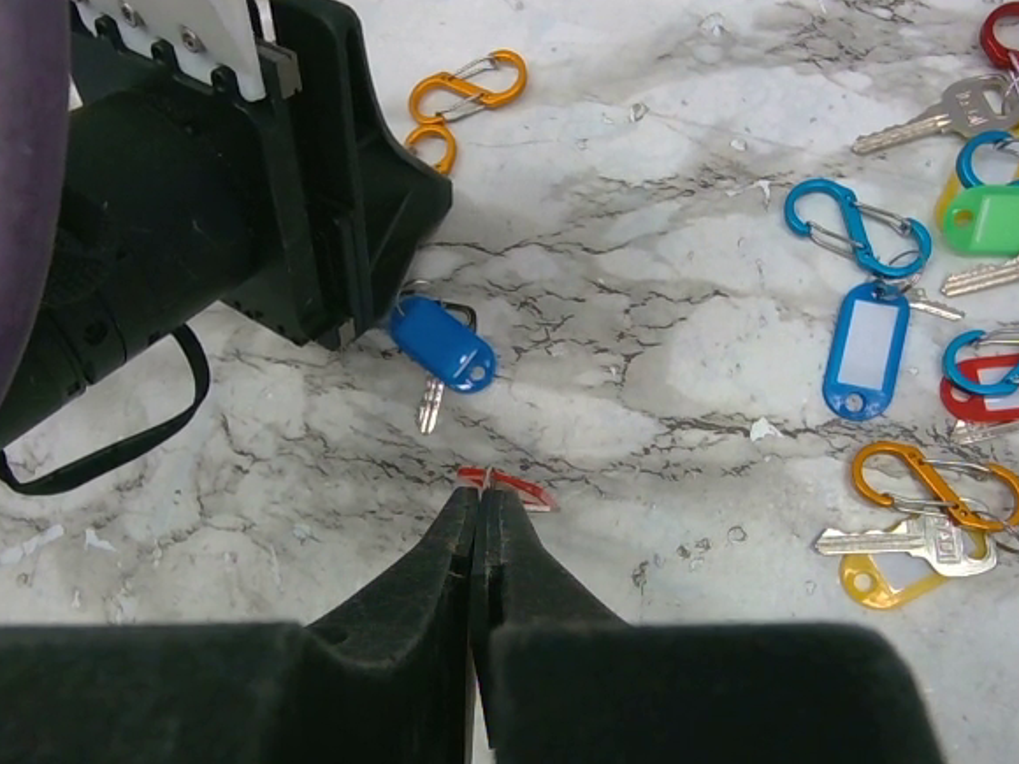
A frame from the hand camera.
Question: Would a gripper nudging the blue clip at (x=856, y=245) straight to the image's vertical midline push it right or left?
Answer: left

Question: With y measured upward from the image's bottom edge, which of the orange clip at (x=478, y=97) or the blue clip at (x=856, y=245) comes first when sorting by y ascending?
Answer: the blue clip

Question: If detections are sorted by top-left-origin y in descending order, which comes first, the orange clip at (x=478, y=97) or the blue tag at (x=427, y=332)?
Answer: the blue tag

Question: If you faced the camera, which of your ears, right or left, would be nearer to the blue clip at (x=856, y=245)?
Answer: left

